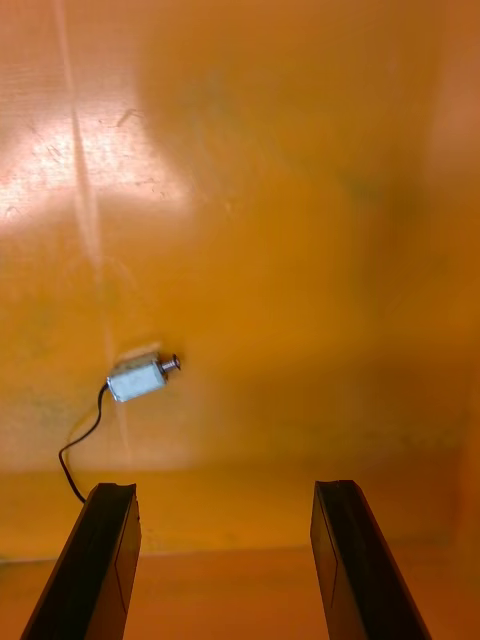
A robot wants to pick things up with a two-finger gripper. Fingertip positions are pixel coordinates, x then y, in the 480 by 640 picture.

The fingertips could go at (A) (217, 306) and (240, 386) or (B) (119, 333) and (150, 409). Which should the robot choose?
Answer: B

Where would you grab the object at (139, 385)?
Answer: [[128, 332], [164, 404]]

